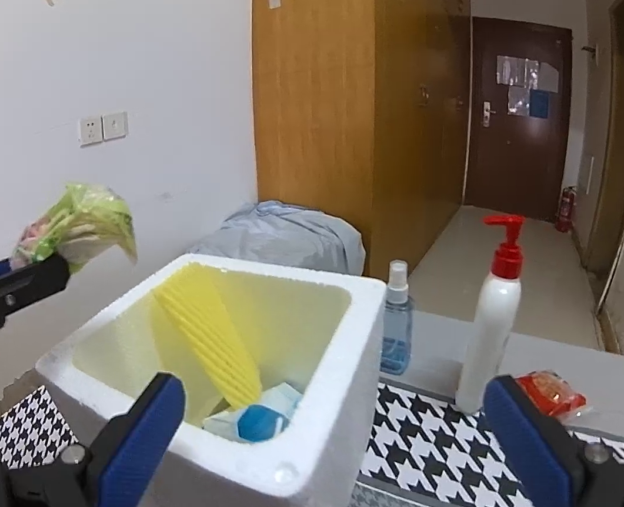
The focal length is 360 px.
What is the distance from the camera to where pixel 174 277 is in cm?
26.5

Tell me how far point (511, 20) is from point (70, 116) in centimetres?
372.8

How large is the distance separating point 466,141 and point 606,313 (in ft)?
7.72

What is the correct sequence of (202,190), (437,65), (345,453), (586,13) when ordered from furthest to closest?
(586,13), (437,65), (202,190), (345,453)

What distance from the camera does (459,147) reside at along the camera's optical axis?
9.880ft

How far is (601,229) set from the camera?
6.530 ft

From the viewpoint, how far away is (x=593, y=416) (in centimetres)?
27.6

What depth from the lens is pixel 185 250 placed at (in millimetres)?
1403

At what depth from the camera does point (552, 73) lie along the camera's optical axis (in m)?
2.61

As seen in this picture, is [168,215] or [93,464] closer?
[93,464]

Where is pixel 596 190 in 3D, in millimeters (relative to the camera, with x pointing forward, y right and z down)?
(2084, 2146, -515)

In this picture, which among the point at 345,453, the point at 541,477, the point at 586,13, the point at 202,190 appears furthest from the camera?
the point at 586,13

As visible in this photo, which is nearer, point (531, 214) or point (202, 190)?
point (202, 190)

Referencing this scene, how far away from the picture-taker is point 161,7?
3.286 feet

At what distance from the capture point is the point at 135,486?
7.0 centimetres

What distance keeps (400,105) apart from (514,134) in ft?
7.54

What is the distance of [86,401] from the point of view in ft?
0.47

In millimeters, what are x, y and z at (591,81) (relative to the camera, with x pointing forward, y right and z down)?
(2262, 2495, -1627)

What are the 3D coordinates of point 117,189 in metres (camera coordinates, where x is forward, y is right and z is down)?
(1.085, -0.661, -0.224)

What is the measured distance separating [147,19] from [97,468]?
4.504ft

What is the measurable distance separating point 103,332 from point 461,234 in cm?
300.2

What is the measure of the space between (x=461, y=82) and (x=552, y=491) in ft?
10.94
